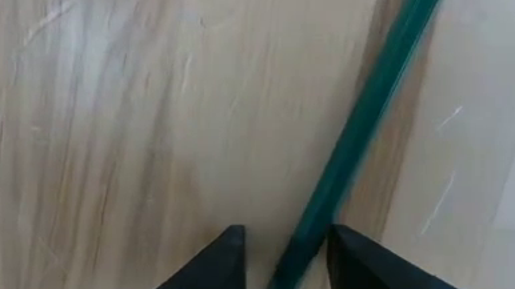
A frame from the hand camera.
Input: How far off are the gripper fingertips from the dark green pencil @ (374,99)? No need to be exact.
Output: 4cm
